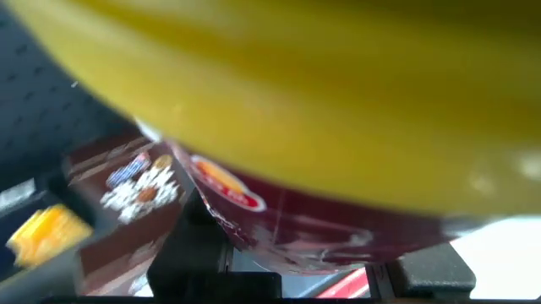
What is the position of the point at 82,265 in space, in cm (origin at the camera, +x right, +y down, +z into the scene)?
(-13.2, 7.7, 19.6)

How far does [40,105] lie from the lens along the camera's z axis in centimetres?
29.0

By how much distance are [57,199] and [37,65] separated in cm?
14.8

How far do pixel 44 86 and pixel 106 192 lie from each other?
0.419 ft

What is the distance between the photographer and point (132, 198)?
285 millimetres

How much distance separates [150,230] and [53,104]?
195mm

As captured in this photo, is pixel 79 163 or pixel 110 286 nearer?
pixel 110 286

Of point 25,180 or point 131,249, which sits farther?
point 25,180

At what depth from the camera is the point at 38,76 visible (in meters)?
0.272

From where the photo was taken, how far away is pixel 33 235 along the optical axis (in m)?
0.292

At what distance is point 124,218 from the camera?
0.294m

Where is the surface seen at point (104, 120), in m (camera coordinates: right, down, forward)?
(-0.202, -0.042, 0.339)

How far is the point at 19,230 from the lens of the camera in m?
0.279

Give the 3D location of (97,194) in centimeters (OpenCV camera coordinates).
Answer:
(-15.9, 3.6, 25.7)

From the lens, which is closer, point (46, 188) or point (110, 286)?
point (110, 286)

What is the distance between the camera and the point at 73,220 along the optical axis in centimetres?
32.2

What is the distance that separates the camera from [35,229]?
0.951 ft

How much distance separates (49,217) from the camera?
0.978 feet

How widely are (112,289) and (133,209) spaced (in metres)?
0.115

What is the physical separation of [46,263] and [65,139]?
0.464 ft

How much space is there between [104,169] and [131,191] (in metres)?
0.040
